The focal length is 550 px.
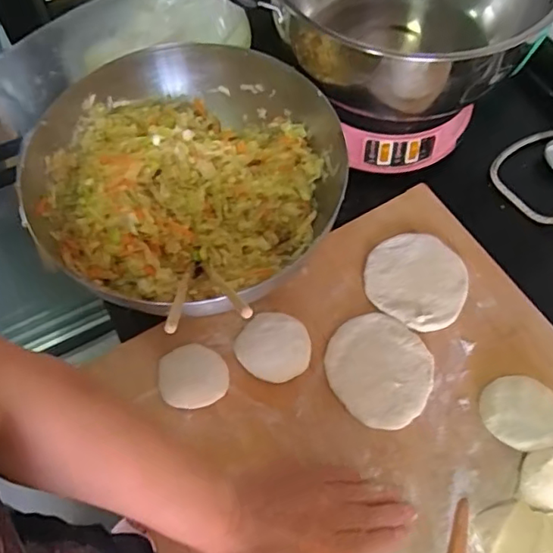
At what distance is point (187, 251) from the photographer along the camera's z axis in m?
0.526

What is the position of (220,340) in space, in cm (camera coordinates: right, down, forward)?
(-5.2, 5.9, 51.0)

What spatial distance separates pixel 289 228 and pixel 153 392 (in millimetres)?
195

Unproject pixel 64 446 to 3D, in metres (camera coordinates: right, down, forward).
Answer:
(-0.123, 0.099, 0.321)

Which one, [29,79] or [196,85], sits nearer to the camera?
[29,79]

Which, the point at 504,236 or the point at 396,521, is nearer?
the point at 396,521

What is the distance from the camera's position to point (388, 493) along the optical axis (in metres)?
0.439

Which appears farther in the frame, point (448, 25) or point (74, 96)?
point (448, 25)

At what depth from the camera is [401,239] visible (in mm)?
548

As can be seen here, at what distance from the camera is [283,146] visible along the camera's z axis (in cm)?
53.9

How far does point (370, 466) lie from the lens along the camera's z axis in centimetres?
46.0

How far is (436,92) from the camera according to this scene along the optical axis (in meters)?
0.494

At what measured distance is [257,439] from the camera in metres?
0.471

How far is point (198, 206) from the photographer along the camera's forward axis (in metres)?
0.537

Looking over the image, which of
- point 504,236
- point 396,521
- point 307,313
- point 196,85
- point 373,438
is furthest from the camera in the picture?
point 504,236

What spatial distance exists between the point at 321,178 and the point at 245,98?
0.400ft

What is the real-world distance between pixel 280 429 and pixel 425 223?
250 millimetres

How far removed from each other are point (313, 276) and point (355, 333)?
0.234ft

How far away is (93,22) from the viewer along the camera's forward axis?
1.826 ft

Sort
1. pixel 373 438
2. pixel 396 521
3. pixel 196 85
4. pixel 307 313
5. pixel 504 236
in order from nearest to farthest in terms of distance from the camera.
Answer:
pixel 396 521 < pixel 373 438 < pixel 307 313 < pixel 196 85 < pixel 504 236

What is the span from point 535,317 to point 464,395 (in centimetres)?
10.7

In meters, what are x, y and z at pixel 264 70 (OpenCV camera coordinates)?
(-0.012, -0.203, 0.542)

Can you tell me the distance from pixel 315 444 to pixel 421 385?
106 millimetres
